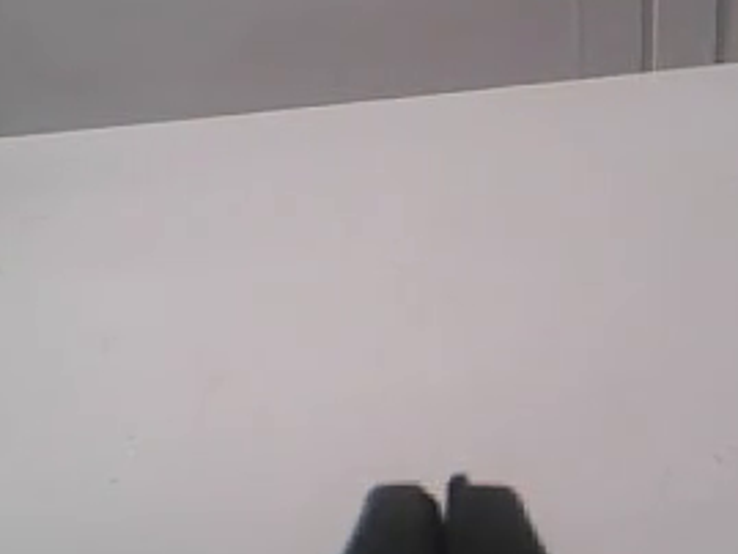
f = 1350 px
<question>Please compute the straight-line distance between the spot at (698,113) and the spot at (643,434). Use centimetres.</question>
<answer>29.3cm</answer>
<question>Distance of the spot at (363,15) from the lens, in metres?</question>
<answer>1.101m</answer>
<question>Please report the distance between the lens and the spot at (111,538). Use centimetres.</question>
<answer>43.2cm</answer>
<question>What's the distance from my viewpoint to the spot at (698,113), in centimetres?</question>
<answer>69.8cm</answer>
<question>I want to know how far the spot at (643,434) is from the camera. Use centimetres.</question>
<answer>45.3cm</answer>
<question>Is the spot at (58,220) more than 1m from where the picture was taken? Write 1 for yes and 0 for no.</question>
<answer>0</answer>
